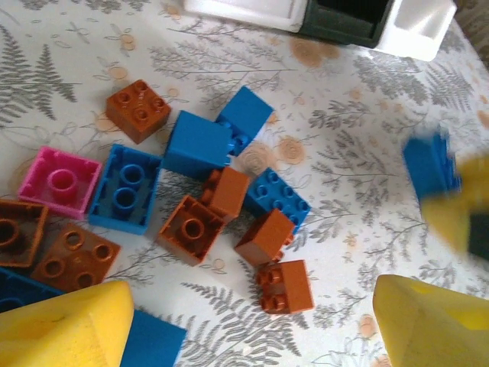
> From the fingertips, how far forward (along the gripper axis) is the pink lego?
8.2 centimeters
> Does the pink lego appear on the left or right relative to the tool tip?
left
